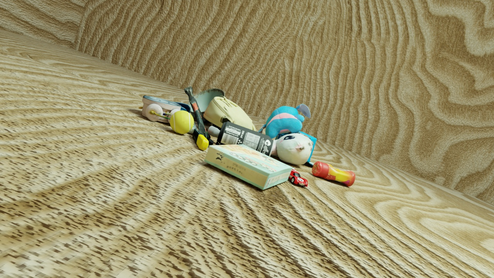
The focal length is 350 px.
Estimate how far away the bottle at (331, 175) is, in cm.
110.9
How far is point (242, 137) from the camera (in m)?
0.920
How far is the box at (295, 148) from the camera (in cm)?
133.5
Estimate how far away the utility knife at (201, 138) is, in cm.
94.3
